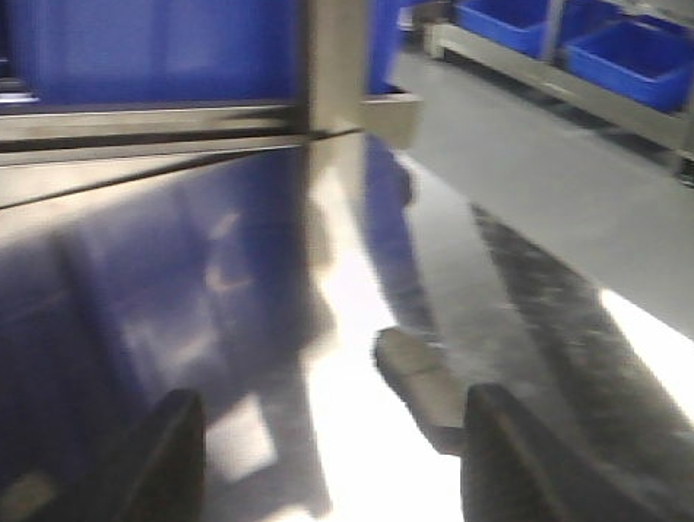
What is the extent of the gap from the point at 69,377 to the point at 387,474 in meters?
0.214

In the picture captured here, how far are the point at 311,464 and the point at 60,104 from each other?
1.586ft

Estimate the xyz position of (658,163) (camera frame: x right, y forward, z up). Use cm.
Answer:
(114.7, 269.4, 36.2)

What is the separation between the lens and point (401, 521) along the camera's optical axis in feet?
1.267

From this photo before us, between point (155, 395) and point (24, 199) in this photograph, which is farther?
point (24, 199)

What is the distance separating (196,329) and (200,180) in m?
0.226

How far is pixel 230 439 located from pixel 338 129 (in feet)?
1.486

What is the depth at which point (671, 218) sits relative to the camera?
2368mm

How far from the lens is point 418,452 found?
16.80 inches

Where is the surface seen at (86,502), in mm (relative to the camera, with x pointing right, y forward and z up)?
(-29, 82, -27)

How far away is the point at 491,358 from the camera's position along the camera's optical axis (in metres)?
0.503

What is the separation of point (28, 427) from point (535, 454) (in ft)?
1.320

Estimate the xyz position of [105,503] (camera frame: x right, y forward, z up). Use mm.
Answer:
(-27, 81, -27)

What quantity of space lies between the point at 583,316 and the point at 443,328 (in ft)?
0.369

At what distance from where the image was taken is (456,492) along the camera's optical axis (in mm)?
403

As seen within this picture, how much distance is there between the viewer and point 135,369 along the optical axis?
47.2 centimetres

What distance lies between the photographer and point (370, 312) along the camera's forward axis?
53.8 cm

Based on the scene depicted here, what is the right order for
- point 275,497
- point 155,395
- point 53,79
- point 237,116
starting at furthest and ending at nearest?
point 237,116 → point 53,79 → point 155,395 → point 275,497

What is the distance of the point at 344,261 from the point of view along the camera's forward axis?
596mm

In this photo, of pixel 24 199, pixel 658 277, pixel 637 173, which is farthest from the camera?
pixel 637 173

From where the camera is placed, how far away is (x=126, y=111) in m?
0.707

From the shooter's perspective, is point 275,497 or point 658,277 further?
point 658,277

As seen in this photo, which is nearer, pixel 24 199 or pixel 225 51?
pixel 24 199
